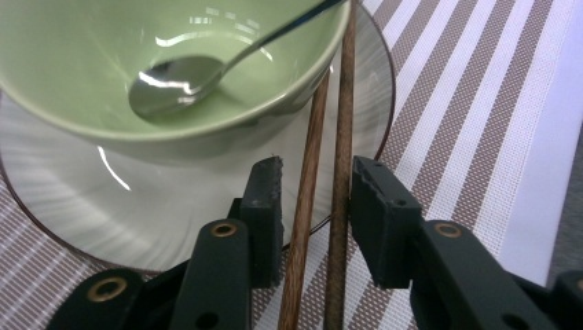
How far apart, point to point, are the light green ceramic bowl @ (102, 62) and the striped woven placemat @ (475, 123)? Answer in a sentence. Taking depth into account, the light green ceramic bowl @ (102, 62) and the striped woven placemat @ (475, 123) are 0.20 meters apart.
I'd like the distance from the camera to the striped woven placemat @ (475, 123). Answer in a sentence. The striped woven placemat @ (475, 123) has a depth from the camera of 0.17 meters.
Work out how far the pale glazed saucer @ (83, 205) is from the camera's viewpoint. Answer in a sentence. As far as I can tell, the pale glazed saucer @ (83, 205) is 0.13 meters from the camera.
